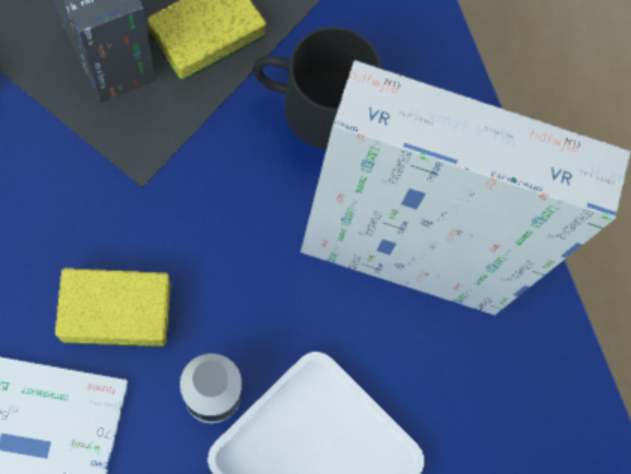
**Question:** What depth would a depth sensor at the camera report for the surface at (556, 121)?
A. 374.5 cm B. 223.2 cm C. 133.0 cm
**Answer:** C

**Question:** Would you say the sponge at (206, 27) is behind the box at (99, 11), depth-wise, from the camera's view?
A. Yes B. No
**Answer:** A

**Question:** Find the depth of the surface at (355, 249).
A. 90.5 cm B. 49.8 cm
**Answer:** A

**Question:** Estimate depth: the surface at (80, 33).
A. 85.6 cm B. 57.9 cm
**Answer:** A

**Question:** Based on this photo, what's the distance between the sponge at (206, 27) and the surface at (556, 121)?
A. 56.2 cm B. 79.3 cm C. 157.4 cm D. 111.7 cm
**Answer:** A

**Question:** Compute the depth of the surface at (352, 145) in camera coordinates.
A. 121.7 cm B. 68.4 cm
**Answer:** B

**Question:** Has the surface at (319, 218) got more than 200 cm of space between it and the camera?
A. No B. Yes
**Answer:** A

